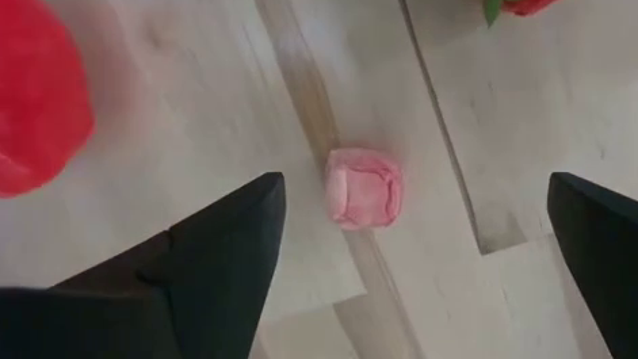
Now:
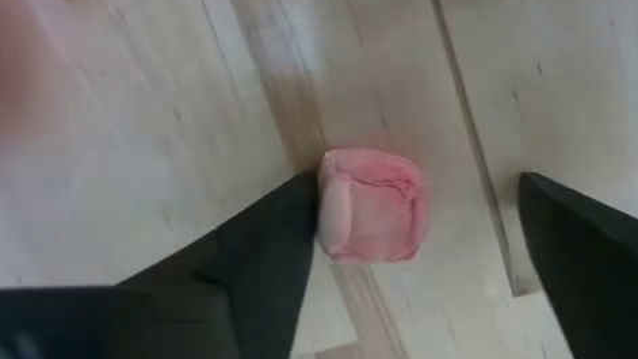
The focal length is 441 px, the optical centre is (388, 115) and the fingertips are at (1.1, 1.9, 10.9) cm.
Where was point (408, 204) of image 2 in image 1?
[386, 185]
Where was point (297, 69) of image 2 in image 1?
[317, 89]
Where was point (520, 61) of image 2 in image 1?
[476, 82]
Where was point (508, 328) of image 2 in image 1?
[477, 278]
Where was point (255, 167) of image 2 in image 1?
[287, 159]
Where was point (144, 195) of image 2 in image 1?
[206, 181]
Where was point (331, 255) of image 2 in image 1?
[335, 221]
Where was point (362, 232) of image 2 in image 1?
[354, 204]
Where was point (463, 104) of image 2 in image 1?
[437, 113]
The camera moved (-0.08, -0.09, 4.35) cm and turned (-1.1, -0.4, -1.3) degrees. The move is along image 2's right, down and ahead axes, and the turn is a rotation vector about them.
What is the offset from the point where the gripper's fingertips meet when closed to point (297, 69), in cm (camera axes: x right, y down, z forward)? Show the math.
Match in image 1: (317, 89)
Lens distortion: small
With the camera's turn undone = (317, 89) rotated by (1.1, 0.4, 1.3) degrees = (321, 79)
Parallax in x = 321 - 297 = 24 px
Pixels from centre = 321 - 388 = -67 px
Depth = (focal length * move right - pixels from centre * move ahead) / parallax = (441 * (-0.08) - (-67) * 4.35) / 24 = (-35.28 - (-291.45)) / 24 = 256.17 / 24 = 10.7 cm
Right of the camera = (x - centre x) * depth / focal length = (297 - 388) * 10.7 / 441 = -2.2 cm
Down from the camera = (y - centre y) * depth / focal length = (69 - 115) * 10.7 / 441 = -1.1 cm
Offset = (right, down, depth) - fingertips = (-2.2, -1.1, 10.7) - (1.1, 1.9, 10.9) = (-3.3, -3.0, -0.2) cm
Between the fingers? no
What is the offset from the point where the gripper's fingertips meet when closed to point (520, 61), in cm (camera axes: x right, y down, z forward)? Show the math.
Match in image 1: (476, 82)
Lens distortion: small
With the camera's turn undone = (476, 82) rotated by (1.1, 0.4, 1.3) degrees = (480, 75)
Parallax in x = 480 - 520 = -40 px
Pixels from centre = 480 - 388 = 92 px
Depth = (focal length * move right - pixels from centre * move ahead) / parallax = (441 * (-0.08) - 92 * 4.35) / (-40) = (-35.28 - 400.2) / (-40) = -435.48 / (-40) = 10.9 cm
Right of the camera = (x - centre x) * depth / focal length = (520 - 388) * 10.9 / 441 = 3.3 cm
Down from the camera = (y - centre y) * depth / focal length = (61 - 115) * 10.9 / 441 = -1.3 cm
Offset = (right, down, depth) - fingertips = (3.3, -1.3, 10.9) - (1.1, 1.9, 10.9) = (2.2, -3.2, 0.0) cm
Between the fingers? no
